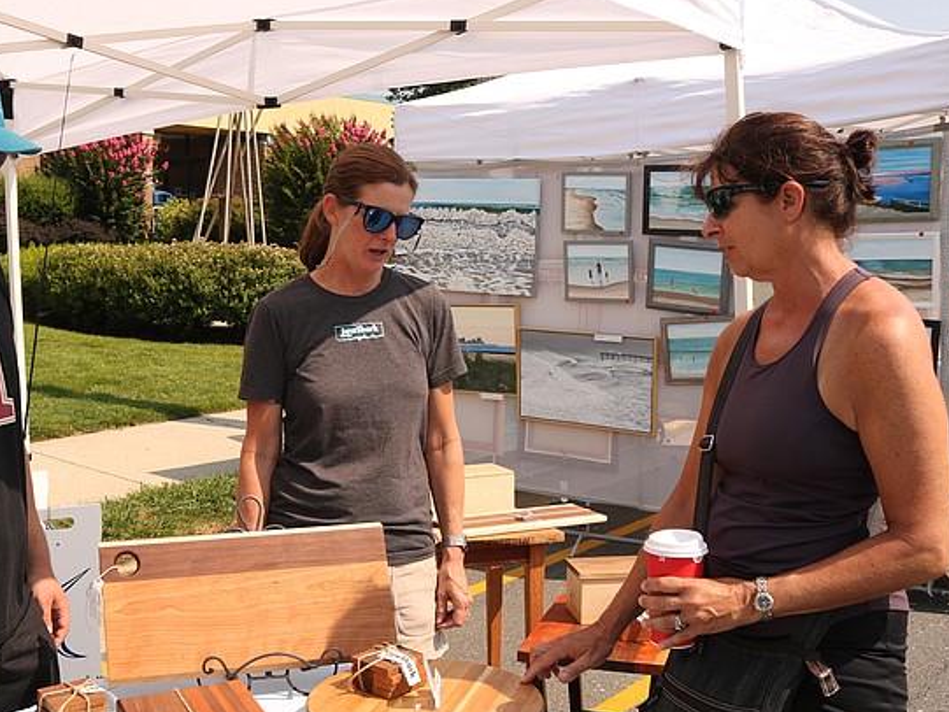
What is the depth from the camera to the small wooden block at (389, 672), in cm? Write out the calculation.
Opposite edges: (351, 672), (427, 672)
Physical size across the line of sight ≈ 13.1 cm
Apparent size = 427 - 351 = 76 px
Focal length ≈ 1150 px
Distance from the camera = focal length × physical size / apparent size = 1150 × 13.1 / 76 = 198.2 cm
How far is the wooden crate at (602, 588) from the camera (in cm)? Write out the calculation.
Opposite edges: (566, 561), (636, 561)
Physical size across the line of sight ≈ 22.1 cm
Apparent size = 636 - 566 = 70 px
Distance from the camera = focal length × physical size / apparent size = 1150 × 22.1 / 70 = 363.1 cm
